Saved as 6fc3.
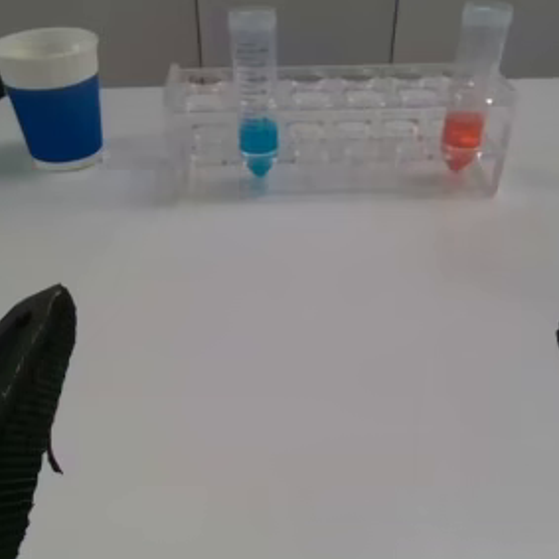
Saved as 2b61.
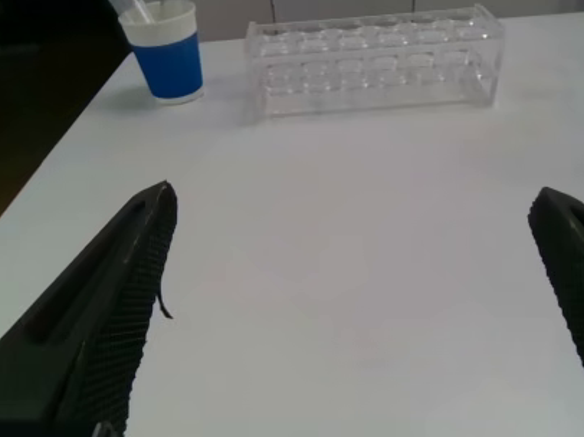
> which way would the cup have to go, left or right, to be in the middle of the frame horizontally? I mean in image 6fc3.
right
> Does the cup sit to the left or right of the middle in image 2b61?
left
